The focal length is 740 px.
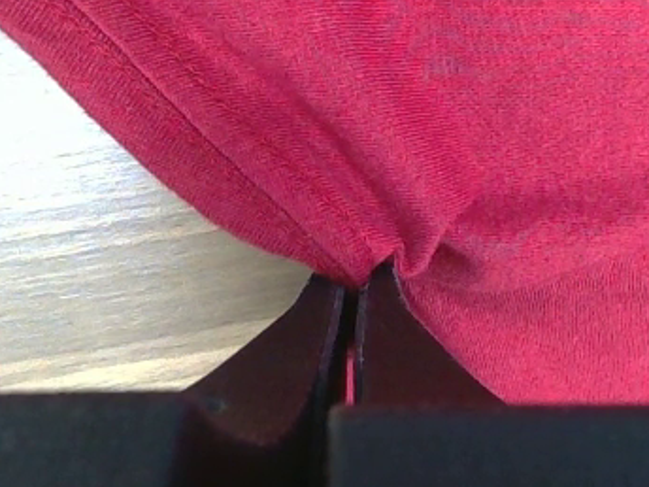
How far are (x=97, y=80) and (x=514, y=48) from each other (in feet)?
0.239

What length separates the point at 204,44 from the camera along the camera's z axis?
0.124 metres

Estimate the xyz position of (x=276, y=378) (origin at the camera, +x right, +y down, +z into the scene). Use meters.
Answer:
(-0.005, 0.015, 0.086)

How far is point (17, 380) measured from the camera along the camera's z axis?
0.532 ft

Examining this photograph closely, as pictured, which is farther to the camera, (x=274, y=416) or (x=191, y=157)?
(x=191, y=157)

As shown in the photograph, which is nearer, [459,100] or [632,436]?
[632,436]

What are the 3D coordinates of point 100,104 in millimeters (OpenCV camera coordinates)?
(-38, -24, 127)

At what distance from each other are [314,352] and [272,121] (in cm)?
5.2

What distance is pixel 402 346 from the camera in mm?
95

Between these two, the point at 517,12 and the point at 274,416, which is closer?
the point at 274,416

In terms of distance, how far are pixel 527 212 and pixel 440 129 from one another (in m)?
0.026

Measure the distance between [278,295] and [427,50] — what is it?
0.196 feet

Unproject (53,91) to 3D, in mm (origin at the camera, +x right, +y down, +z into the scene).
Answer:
(-47, -27, 130)

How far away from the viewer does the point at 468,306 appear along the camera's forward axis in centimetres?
16.0

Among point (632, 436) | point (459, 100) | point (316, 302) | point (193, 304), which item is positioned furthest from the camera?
point (193, 304)

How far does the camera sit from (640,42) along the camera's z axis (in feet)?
0.430

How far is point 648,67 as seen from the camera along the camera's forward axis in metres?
0.134

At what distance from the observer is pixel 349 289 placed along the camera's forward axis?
0.122 meters

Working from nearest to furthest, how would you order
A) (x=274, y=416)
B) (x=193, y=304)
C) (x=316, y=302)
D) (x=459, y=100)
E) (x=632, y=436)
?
(x=632, y=436), (x=274, y=416), (x=316, y=302), (x=459, y=100), (x=193, y=304)

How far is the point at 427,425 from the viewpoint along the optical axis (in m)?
0.033

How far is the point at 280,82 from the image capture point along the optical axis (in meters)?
0.128

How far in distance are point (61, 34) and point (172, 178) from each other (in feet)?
0.102

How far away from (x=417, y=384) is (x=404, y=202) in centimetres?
6.2
